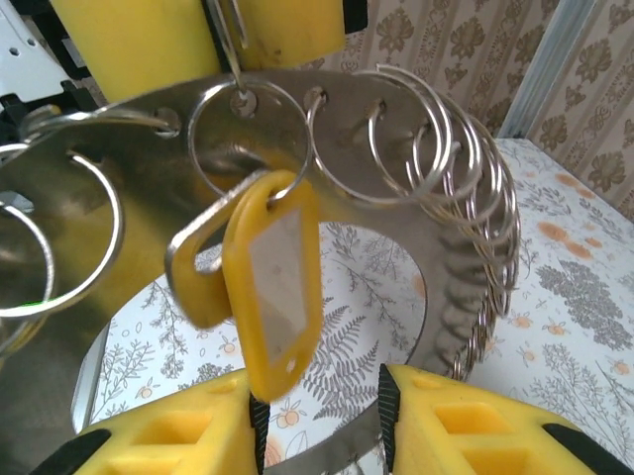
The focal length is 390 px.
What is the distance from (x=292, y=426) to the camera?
0.294 meters

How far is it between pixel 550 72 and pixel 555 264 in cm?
46.9

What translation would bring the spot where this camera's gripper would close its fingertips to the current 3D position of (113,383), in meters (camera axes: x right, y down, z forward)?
(-0.163, 0.079, 0.207)

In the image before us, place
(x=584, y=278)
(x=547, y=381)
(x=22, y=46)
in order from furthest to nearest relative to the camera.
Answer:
(x=584, y=278) > (x=547, y=381) > (x=22, y=46)

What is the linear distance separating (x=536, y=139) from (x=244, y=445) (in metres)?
0.907

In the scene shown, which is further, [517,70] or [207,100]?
[517,70]

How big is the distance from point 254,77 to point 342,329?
323 mm

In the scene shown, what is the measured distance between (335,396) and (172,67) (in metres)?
0.301

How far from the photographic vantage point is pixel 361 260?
0.442m

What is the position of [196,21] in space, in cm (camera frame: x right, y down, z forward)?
(-1.9, -3.3, 5.9)

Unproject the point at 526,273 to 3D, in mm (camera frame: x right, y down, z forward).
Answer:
(248, 44, 462)

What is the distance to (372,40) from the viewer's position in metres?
0.662

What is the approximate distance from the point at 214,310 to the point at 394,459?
0.166 ft

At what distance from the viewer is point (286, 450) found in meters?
0.279

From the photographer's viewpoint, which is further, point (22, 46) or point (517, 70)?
point (517, 70)

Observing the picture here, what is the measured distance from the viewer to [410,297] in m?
0.409

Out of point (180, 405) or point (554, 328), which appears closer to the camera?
point (180, 405)

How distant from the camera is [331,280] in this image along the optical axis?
413 mm

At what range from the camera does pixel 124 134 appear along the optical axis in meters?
0.071

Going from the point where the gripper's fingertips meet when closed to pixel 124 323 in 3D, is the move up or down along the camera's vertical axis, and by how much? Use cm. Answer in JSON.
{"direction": "down", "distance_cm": 4.1}

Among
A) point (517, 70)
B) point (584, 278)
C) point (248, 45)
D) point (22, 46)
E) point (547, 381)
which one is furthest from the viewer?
point (517, 70)

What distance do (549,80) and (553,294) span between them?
20.58 inches

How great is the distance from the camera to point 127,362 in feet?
1.033

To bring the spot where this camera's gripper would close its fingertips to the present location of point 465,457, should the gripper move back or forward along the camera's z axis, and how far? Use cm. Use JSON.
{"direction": "back", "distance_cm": 3.7}

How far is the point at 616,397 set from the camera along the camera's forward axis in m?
0.348

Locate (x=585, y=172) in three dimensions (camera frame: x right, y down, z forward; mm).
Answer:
(486, -118, 699)

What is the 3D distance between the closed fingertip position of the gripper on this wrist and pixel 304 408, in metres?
0.235
